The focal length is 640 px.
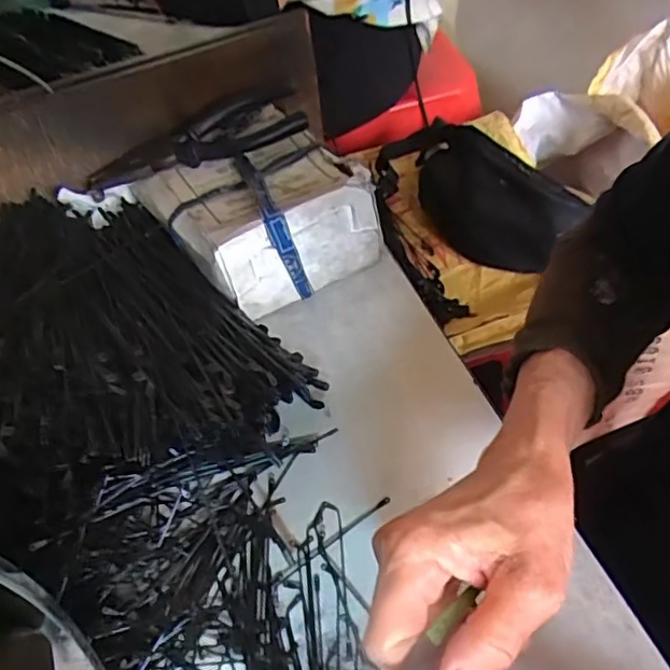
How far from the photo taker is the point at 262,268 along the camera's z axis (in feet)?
1.405

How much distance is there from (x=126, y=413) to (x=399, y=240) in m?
0.513

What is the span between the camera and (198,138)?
1.678 feet

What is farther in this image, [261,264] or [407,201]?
[407,201]

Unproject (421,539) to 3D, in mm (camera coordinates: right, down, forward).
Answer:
(34, 80, 248)

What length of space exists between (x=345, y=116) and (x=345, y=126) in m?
0.021

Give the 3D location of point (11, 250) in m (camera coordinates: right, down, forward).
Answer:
(-0.231, -0.060, 0.450)

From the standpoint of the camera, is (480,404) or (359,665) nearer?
(359,665)

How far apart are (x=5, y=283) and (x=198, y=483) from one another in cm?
19.2

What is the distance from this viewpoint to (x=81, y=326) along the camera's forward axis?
41.3 centimetres

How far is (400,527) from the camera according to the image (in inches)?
9.96

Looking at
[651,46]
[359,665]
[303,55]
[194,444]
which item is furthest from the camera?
[651,46]

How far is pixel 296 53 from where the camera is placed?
53.9 cm

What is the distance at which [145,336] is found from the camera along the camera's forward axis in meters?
0.405

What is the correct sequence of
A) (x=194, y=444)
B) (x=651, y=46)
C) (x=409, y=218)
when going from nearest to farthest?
(x=194, y=444) → (x=409, y=218) → (x=651, y=46)

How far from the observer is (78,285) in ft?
1.407

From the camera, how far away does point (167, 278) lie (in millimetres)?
438

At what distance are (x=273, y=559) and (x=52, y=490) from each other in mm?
127

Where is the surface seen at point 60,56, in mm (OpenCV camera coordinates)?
(-317, -321, 738)

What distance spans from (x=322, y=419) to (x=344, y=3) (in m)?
0.745

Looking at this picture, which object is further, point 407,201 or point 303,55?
point 407,201

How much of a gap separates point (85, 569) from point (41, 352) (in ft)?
0.441

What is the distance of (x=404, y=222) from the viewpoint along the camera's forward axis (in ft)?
2.744
